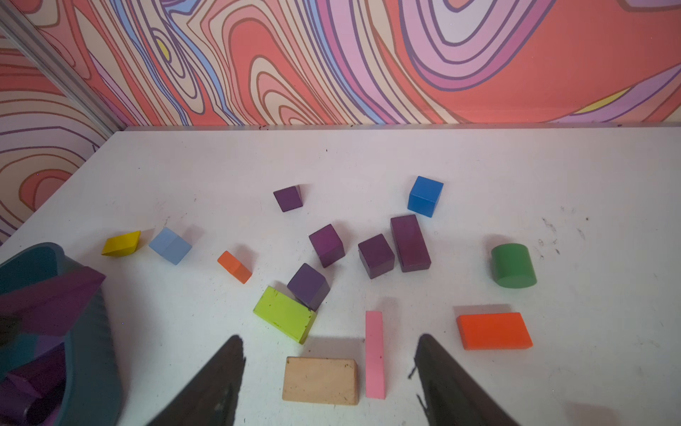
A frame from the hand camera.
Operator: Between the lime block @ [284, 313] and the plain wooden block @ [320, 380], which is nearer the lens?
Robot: plain wooden block
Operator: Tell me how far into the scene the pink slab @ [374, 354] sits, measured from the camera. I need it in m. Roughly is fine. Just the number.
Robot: 0.20
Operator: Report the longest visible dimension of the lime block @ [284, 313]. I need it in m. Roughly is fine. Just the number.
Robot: 0.06
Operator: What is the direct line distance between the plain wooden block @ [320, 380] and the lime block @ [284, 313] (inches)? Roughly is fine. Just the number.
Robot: 3
